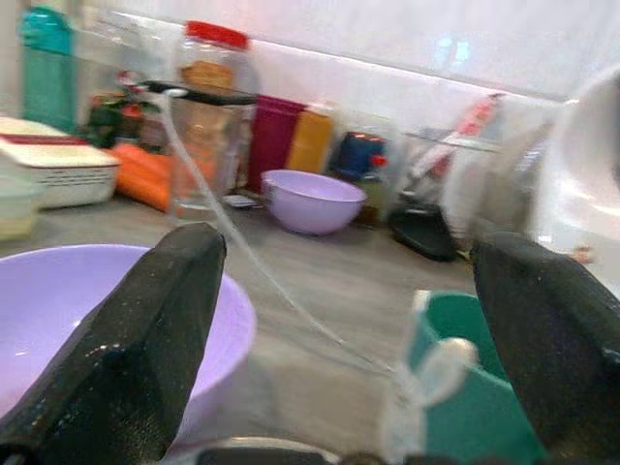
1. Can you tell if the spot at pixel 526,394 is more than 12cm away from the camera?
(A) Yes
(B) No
B
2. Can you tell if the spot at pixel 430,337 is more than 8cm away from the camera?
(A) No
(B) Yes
B
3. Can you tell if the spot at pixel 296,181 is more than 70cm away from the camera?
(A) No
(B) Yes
A
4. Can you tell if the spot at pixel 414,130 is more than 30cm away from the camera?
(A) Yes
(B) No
A
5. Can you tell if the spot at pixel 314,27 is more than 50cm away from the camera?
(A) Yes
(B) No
A
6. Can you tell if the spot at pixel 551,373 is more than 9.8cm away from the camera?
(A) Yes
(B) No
B
